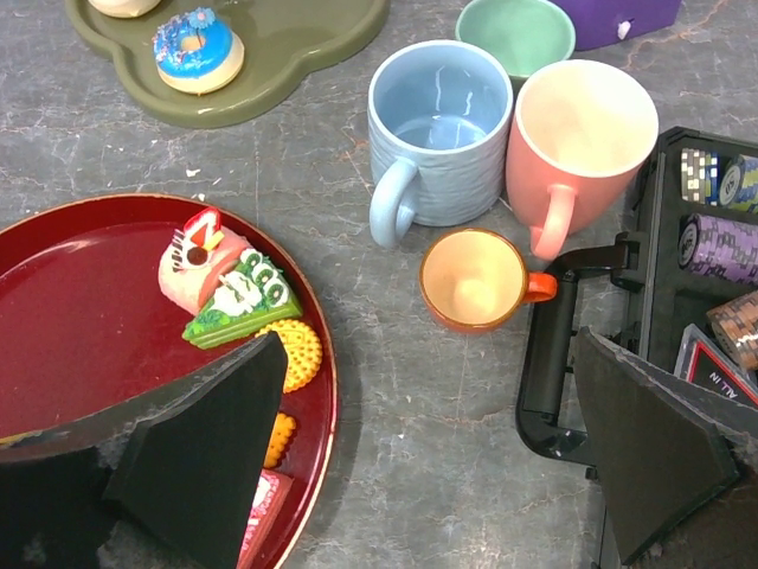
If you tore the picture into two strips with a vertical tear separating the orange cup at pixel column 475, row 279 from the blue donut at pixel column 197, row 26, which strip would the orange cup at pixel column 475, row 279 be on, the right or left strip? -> Right.
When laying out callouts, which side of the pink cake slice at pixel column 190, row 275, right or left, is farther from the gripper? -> Left.
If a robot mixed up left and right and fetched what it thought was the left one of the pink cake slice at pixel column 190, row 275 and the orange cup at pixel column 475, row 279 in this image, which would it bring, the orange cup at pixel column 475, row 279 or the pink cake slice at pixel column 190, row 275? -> The orange cup.
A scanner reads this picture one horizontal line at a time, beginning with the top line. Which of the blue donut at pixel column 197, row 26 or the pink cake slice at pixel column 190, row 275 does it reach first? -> The blue donut.
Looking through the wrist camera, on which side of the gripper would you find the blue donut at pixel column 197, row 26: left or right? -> Left.
